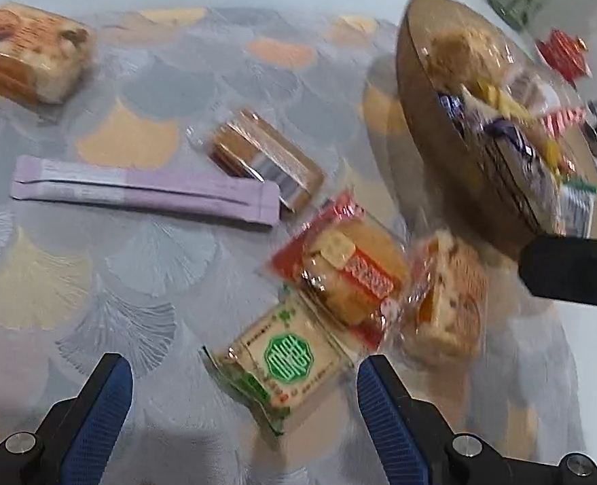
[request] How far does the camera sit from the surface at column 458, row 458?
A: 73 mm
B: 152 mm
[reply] A
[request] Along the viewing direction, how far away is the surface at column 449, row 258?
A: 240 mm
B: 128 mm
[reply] A
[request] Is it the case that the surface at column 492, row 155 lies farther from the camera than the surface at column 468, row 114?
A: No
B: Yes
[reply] A
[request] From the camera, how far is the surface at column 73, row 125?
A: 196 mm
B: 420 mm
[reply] A
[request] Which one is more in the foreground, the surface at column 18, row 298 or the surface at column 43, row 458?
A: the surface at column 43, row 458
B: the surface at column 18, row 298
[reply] A
